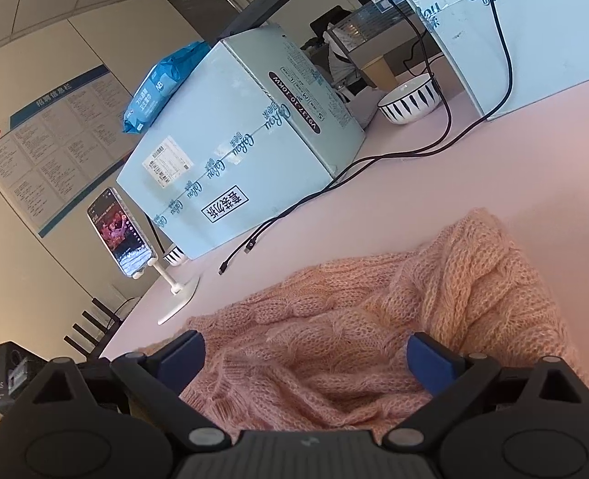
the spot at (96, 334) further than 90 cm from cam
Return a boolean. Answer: true
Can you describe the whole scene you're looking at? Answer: I'm looking at a tilted view of a pale pink table with a bunched-up pink knitted item close to my dark, blue-padded gripper fingers. Behind it are light blue boxes with Chinese writing, a blue packet on top of one of them, black cables, a striped bowl and a lit phone on a white stand. A printed notice board hangs on the pale wall in the background.
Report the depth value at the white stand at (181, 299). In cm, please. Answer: 58 cm or so.
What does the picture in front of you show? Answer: A pink cable-knit garment or cloth lies crumpled on a pale pink tabletop in front of my gripper, with light blue boxes, black cables and a phone on a white stand behind it.
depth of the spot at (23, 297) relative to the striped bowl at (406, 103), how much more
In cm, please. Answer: Roughly 88 cm.
